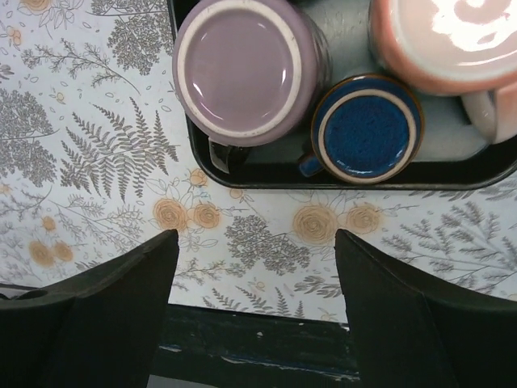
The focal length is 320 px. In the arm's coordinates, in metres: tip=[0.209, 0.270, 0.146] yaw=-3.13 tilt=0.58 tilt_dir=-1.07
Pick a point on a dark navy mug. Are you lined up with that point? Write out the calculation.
Dark navy mug: pixel (367, 128)
Spot straight below the gripper: (302, 169)
Gap right in the picture: about 0.045 m
Gap up in the picture: about 0.044 m
Picture right, in the arm's axes = (cos(yaw), sin(yaw)) = (cos(-3.13), sin(-3.13)) = (-1.000, -0.012)
Picture up, in the arm's axes = (-sin(yaw), cos(yaw)) = (0.012, -1.000)
Move = gap right * picture right + gap up * picture up = 0.045 * (-1.000, -0.012) + 0.044 * (0.012, -1.000) = (-0.044, -0.045) m
Target = tip + move = (0.209, 0.270) + (-0.044, -0.045) = (0.165, 0.225) m
Length of the move = sqrt((-0.044)^2 + (-0.045)^2) = 0.063 m
Lined up (within 0.02 m)? 0.063 >= 0.02, so no
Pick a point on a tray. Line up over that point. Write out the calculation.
Tray: pixel (455, 159)
Spot straight below the gripper: (302, 169)
Gap right in the picture: about 0.111 m
Gap up in the picture: about 0.015 m
Picture right, in the arm's axes = (cos(yaw), sin(yaw)) = (cos(-3.13), sin(-3.13)) = (-1.000, -0.012)
Picture up, in the arm's axes = (-sin(yaw), cos(yaw)) = (0.012, -1.000)
Move = gap right * picture right + gap up * picture up = 0.111 * (-1.000, -0.012) + 0.015 * (0.012, -1.000) = (-0.111, -0.016) m
Target = tip + move = (0.209, 0.270) + (-0.111, -0.016) = (0.098, 0.254) m
Length of the move = sqrt((-0.111)^2 + (-0.016)^2) = 0.112 m
Lined up to begin with (within 0.02 m)? 0.112 >= 0.02, so no
